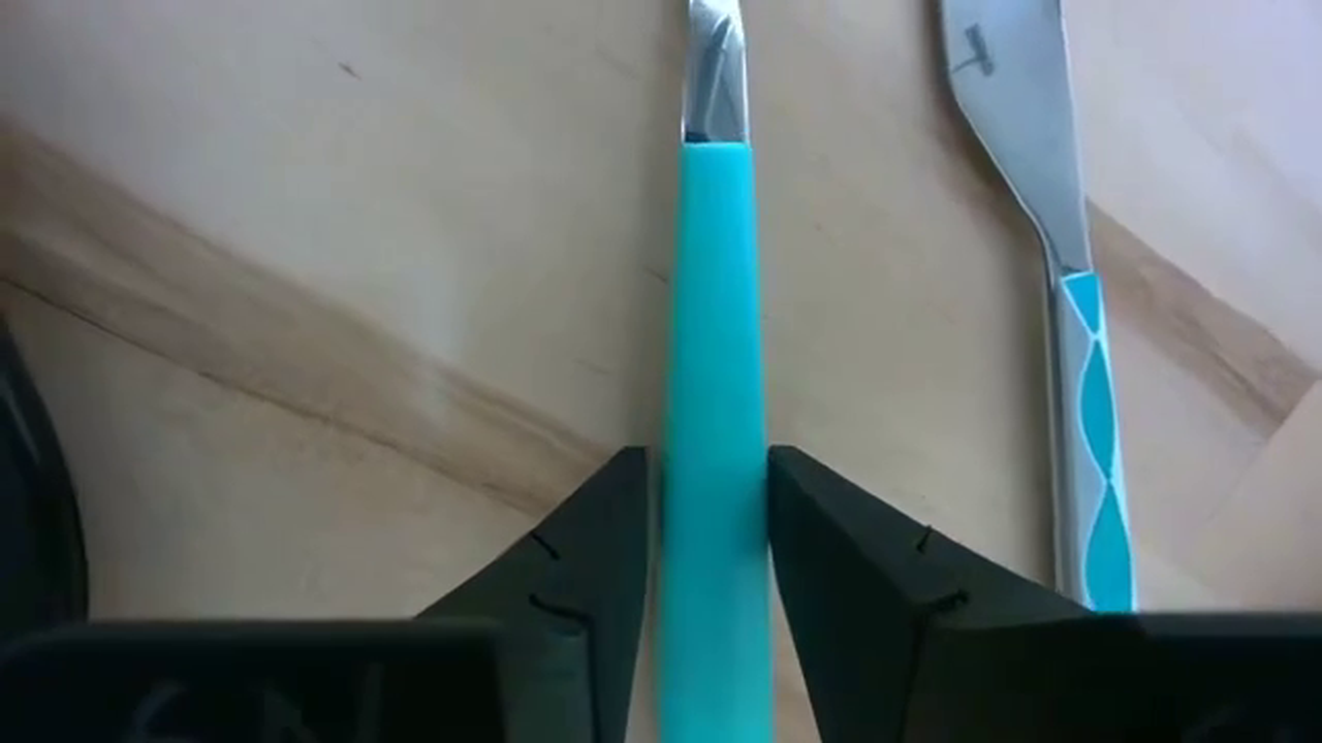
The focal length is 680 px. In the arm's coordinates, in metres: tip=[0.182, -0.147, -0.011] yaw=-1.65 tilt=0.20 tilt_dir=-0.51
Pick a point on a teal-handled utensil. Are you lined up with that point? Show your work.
Teal-handled utensil: at (711, 393)
Spot straight below the gripper: (722, 479)
Error right in the picture ≈ -0.002 m
Error up in the picture ≈ 0.015 m
Picture right, in the arm's axes = (cos(yaw), sin(yaw)) = (cos(-1.65), sin(-1.65)) = (-0.079, -0.997)
Picture up, in the arm's axes = (-sin(yaw), cos(yaw)) = (0.997, -0.079)
Move = error right × picture right + error up × picture up = -0.002 × (-0.079, -0.997) + 0.015 × (0.997, -0.079) = (0.015, 0.001) m
New position = tip + move = (0.182, -0.147) + (0.015, 0.001) = (0.197, -0.146) m
Distance to move = √(0.015² + 0.001²) = 0.015 m
Lined up (within 0.02 m)? 0.015 < 0.02, so yes
